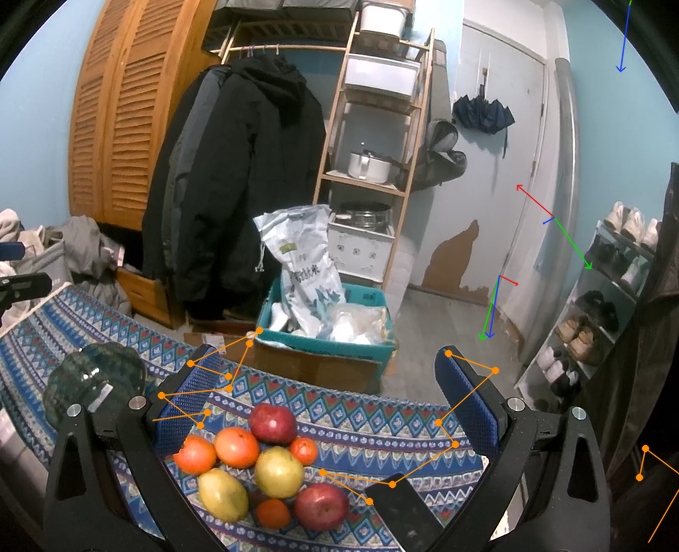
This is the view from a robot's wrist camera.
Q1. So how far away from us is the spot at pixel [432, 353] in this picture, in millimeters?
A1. ~1169 mm

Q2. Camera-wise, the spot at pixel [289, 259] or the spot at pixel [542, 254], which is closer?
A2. the spot at pixel [289, 259]

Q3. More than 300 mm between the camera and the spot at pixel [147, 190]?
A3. yes

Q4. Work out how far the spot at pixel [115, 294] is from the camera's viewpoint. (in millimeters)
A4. ~846 mm

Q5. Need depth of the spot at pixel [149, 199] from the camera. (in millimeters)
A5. ~661 mm

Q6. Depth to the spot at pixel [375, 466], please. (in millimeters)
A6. ~335 mm

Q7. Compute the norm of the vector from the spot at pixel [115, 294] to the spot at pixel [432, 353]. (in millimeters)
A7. ~1485 mm

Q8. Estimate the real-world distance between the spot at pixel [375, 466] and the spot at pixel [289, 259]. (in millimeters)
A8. ~494 mm

